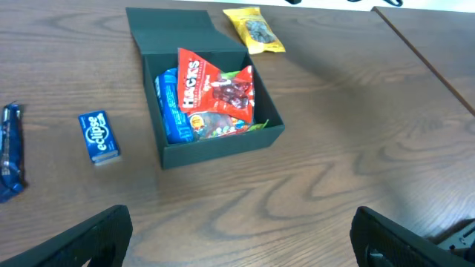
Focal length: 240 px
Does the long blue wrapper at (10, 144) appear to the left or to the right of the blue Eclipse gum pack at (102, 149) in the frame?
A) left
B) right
A
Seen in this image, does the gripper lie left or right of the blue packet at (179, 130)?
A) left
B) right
B
